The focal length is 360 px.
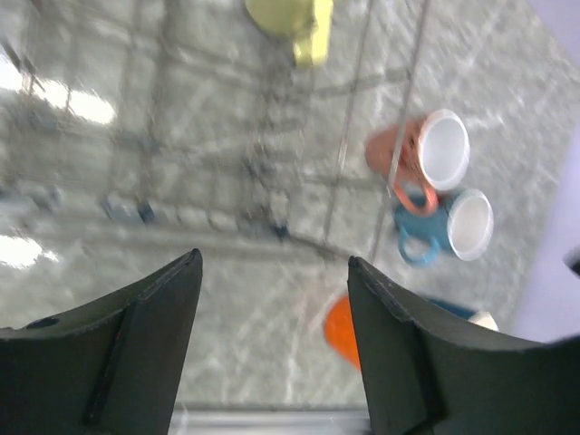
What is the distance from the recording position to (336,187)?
44.6 cm

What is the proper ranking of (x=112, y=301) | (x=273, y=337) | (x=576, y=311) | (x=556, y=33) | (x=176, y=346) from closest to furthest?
(x=112, y=301), (x=176, y=346), (x=273, y=337), (x=556, y=33), (x=576, y=311)

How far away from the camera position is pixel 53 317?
81 millimetres

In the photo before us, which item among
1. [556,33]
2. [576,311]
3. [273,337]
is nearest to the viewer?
[273,337]

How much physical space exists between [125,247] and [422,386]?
12.79 inches

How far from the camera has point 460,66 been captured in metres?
0.53

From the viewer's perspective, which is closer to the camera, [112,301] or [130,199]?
[112,301]

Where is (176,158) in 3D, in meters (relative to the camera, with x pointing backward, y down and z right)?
(-0.348, -0.061, -0.111)

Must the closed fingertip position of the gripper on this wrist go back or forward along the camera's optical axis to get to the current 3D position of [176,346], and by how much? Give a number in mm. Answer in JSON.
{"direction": "back", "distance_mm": 31}

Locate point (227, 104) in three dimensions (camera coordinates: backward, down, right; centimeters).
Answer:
(-36.5, -11.9, -6.3)

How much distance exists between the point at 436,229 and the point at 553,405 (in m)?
0.41

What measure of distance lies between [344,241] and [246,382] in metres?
0.21

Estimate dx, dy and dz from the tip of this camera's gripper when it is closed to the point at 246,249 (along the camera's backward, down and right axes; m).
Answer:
(-0.251, 0.016, -0.041)

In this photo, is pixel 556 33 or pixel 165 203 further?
pixel 556 33

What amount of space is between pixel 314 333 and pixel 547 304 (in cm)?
57.1

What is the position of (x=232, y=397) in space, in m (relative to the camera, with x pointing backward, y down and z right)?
(-0.420, 0.211, -0.067)

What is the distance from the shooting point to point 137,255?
0.34 meters

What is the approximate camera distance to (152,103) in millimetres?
330

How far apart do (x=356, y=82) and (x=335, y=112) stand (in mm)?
49

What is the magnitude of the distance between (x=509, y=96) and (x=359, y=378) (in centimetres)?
52.8

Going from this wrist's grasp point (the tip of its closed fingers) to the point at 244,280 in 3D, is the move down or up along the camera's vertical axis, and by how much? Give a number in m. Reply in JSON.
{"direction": "down", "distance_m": 0.051}

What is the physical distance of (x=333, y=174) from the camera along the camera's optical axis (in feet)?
1.45

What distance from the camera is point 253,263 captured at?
407mm

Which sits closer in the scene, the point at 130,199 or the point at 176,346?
the point at 176,346

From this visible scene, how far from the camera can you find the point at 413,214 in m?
0.46

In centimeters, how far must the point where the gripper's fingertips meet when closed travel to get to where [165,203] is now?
23.4

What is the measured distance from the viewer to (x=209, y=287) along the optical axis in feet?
1.26
